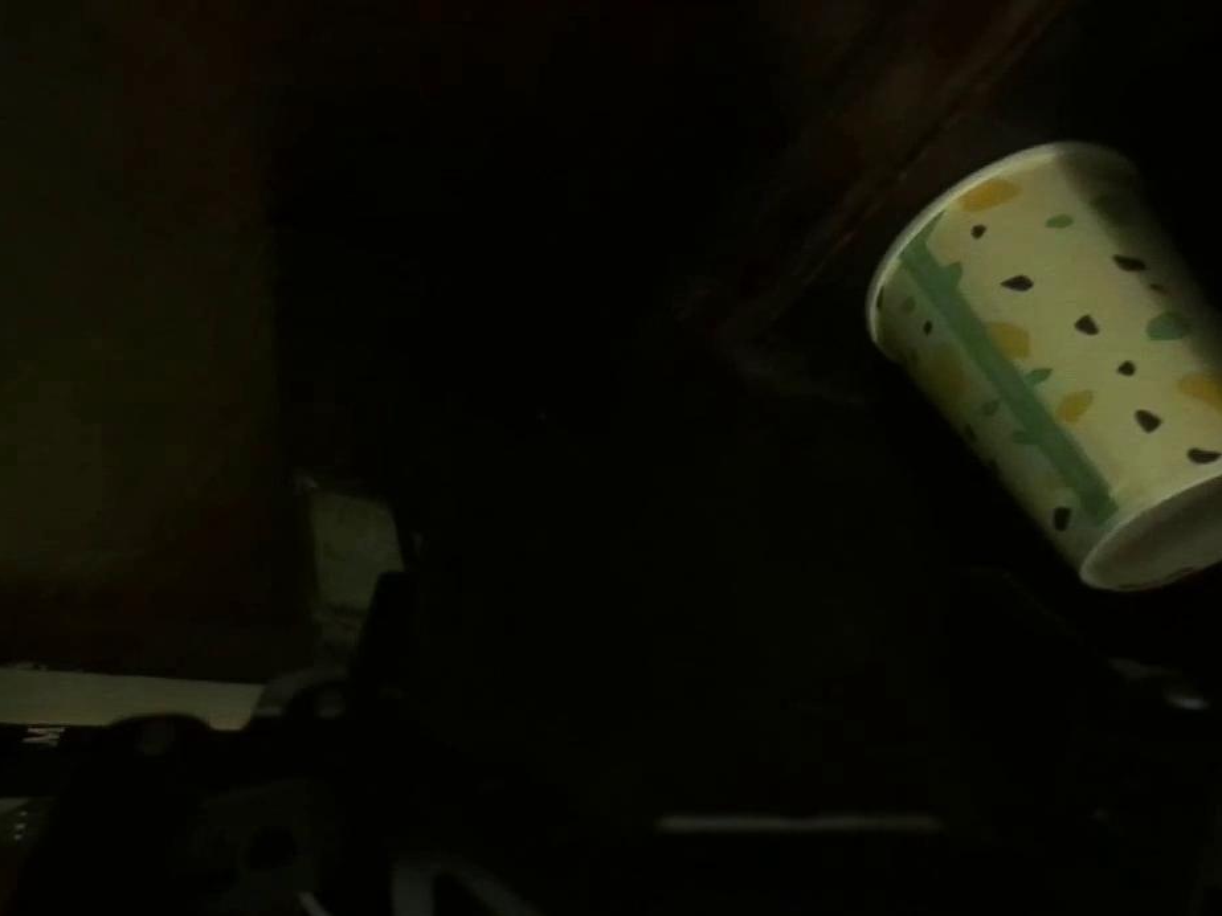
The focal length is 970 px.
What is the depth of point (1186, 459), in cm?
24.5
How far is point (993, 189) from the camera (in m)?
0.294
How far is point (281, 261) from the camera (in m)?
0.279
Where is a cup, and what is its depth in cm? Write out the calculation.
Location: (1087, 364)
Edges: (958, 182), (1198, 571)
Apparent size = sqrt((1198 - 958)**2 + (571 - 182)**2) = 457 px
Real size ~ 13.2 cm
Distance = focal length * real size / apparent size = 970 * 13.2 / 457 = 28.0 cm
